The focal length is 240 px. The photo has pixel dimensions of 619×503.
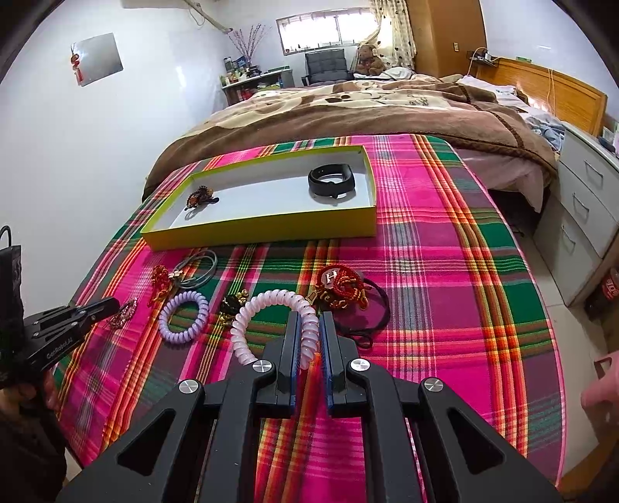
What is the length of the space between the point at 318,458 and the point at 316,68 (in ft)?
9.856

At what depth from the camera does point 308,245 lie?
22.0 cm

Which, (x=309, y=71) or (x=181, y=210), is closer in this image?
(x=181, y=210)

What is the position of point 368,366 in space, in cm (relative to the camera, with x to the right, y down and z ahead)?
(2.2, 3.9, 7.8)

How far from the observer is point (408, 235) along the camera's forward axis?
0.667 feet

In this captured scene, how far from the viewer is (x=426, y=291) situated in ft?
0.533

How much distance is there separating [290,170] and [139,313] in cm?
26.9

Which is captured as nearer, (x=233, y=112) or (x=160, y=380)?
(x=160, y=380)

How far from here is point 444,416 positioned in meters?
0.049

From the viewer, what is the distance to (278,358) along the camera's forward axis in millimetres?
85

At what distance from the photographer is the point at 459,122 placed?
575mm

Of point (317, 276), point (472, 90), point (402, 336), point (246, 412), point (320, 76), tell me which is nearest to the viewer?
point (246, 412)

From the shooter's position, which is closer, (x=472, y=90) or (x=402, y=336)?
(x=402, y=336)

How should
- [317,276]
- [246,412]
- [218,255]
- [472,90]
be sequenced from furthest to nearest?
1. [472,90]
2. [218,255]
3. [317,276]
4. [246,412]

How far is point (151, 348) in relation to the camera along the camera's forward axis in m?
0.169

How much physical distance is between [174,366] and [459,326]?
216 mm

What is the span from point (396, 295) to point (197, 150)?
87.9 cm

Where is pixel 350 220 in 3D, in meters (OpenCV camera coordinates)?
(0.037, -0.034, 0.200)

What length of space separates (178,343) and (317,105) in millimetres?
942

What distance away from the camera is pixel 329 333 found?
100mm

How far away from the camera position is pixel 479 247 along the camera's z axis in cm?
17.6

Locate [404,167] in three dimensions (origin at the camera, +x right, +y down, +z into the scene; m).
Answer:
(0.133, -0.126, 0.291)
